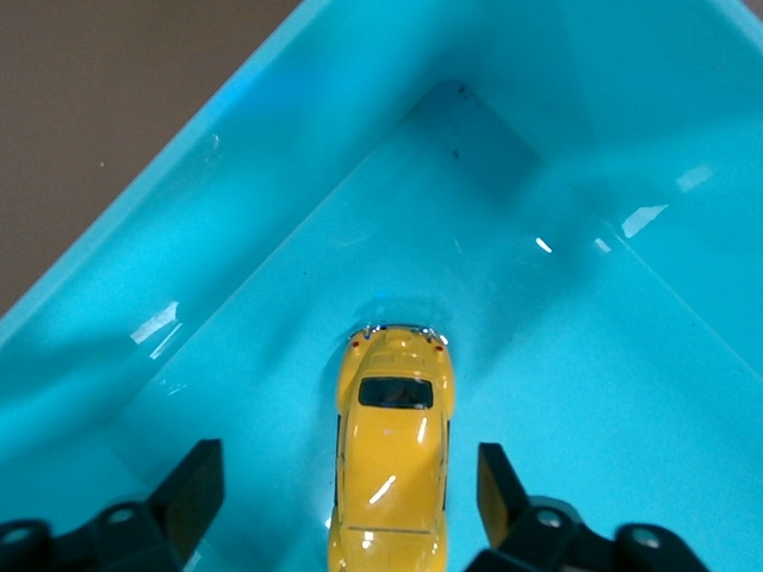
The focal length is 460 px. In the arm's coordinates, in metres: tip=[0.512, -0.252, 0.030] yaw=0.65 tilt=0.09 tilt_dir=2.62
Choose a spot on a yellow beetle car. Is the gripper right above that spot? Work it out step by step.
Yellow beetle car: at (391, 459)
Where the gripper would land: (354, 451)
Error right in the picture: about 0.014 m
Error up in the picture: about -0.003 m
Picture right, in the arm's axes = (cos(yaw), sin(yaw)) = (cos(0.65), sin(0.65)) = (0.796, 0.605)
Picture up, in the arm's axes = (-sin(yaw), cos(yaw)) = (-0.605, 0.796)
Move = error right * picture right + error up * picture up = 0.014 * (0.796, 0.605) + (-0.003) * (-0.605, 0.796) = (0.013, 0.006) m
New position = tip + move = (0.512, -0.252) + (0.013, 0.006) = (0.525, -0.246) m
Length of the move = sqrt(0.013^2 + 0.006^2) = 0.014 m
Lined up (within 0.02 m)? 0.014 < 0.02, so yes
